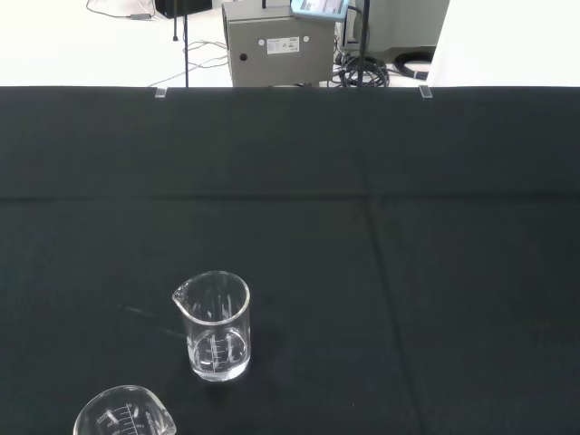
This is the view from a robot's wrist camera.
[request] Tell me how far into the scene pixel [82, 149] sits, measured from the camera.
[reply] 87.9 cm
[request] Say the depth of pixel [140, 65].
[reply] 289.8 cm
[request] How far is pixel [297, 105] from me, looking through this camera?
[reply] 100.3 cm
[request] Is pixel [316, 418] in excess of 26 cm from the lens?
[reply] Yep
